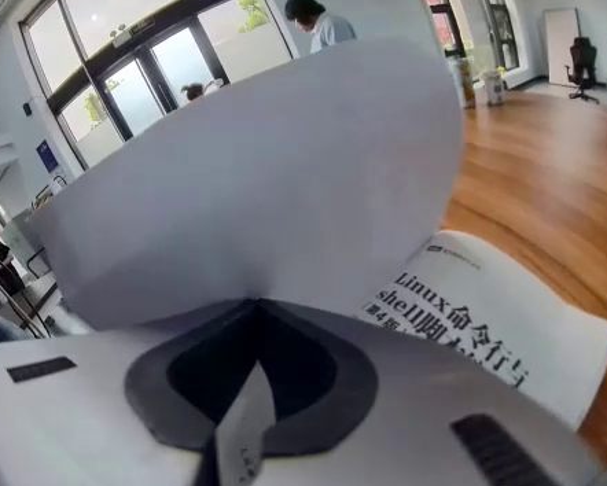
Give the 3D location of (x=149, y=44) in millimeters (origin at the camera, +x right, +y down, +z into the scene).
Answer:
(-1879, -2501, 1397)

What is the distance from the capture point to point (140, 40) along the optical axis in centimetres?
129.9

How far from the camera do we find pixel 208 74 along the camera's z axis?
191.8 centimetres

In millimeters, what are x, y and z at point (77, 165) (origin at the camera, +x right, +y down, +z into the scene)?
(-3444, -1047, 1866)

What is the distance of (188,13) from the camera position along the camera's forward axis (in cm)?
131.8

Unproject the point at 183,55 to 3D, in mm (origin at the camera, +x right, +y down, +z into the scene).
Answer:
(-1453, -2383, 1673)

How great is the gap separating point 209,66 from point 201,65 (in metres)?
0.13

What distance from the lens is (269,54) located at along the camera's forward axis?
6.505 ft

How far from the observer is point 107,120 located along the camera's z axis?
69.16 inches

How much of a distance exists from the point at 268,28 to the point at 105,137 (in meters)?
2.85

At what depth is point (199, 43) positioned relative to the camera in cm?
162.1

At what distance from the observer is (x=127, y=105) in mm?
1771

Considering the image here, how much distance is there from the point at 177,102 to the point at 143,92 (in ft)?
1.78

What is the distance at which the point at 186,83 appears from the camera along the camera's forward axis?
6.207 ft

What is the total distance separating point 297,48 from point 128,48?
2.27 metres

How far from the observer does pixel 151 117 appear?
78.34 inches

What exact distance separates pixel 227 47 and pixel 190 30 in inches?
22.24
